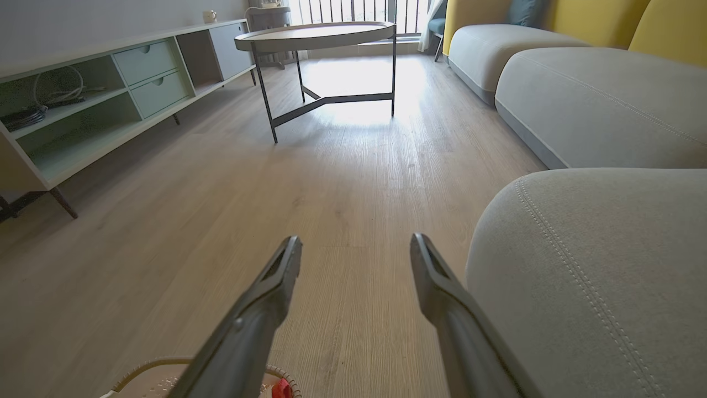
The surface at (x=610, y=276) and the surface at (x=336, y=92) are 1.99 m apart.
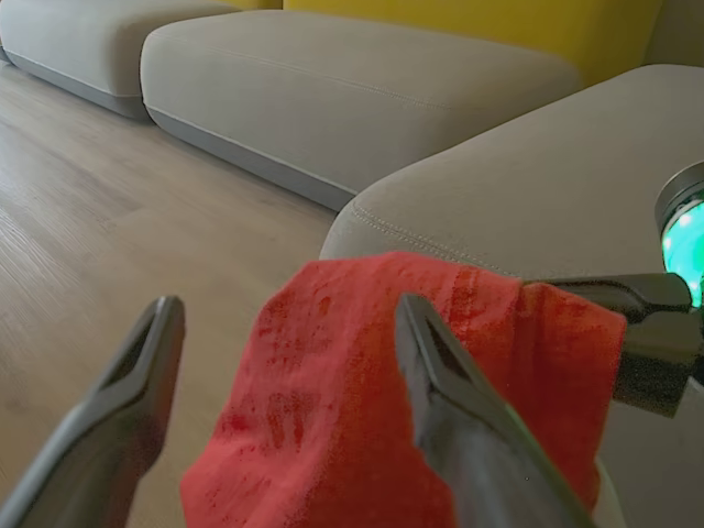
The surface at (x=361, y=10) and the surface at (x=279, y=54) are 0.54 m apart.
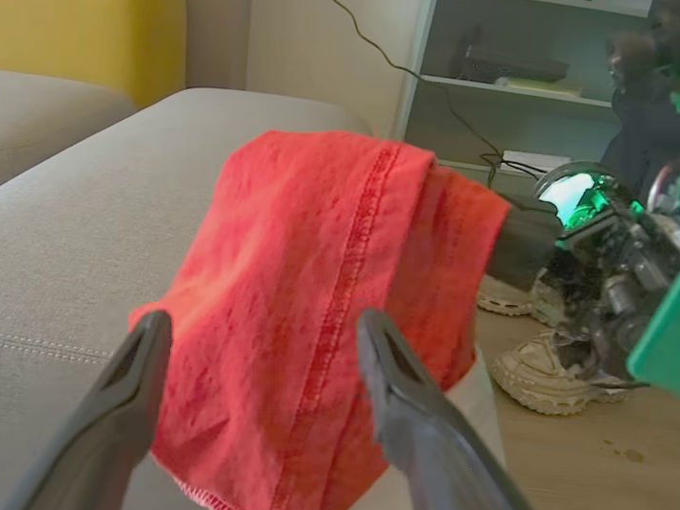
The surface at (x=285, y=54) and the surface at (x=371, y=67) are 0.30 m apart.
